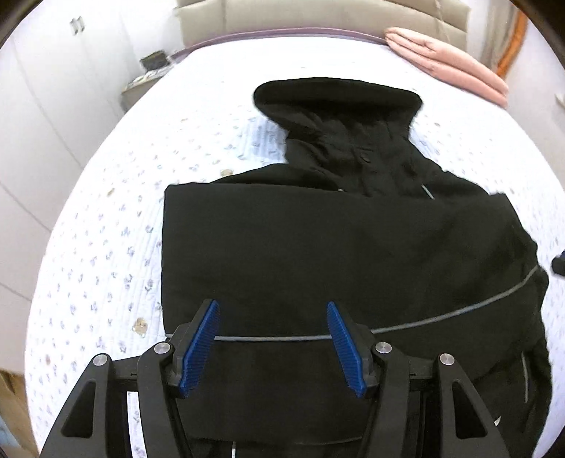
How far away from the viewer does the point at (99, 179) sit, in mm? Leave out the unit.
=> 346
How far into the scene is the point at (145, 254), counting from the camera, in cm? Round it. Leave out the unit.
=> 25
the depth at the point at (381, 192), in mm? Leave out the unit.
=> 246
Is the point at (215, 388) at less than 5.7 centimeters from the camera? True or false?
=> False.
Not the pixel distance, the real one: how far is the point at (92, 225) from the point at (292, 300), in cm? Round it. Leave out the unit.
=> 35
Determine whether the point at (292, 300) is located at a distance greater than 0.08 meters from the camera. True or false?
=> True.
